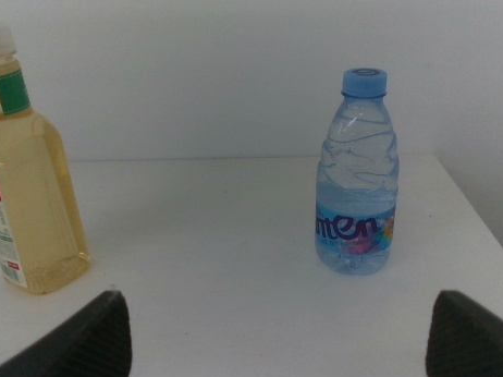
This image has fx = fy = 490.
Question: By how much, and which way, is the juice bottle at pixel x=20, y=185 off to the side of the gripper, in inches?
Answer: Best guess: 6.9 in to the left.

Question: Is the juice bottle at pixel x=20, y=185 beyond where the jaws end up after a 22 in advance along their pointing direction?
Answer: nope

